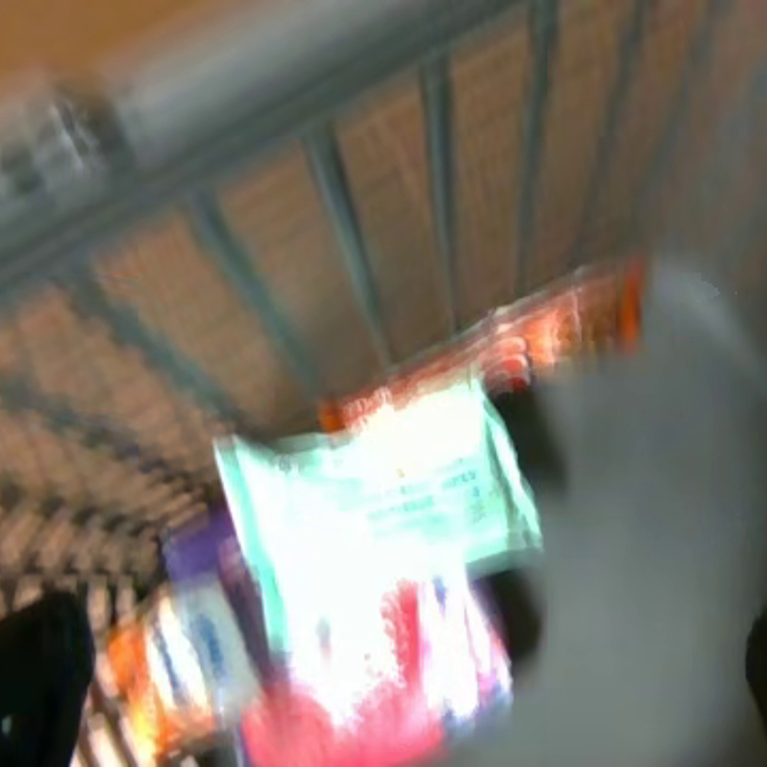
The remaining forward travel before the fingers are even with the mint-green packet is 7 in.
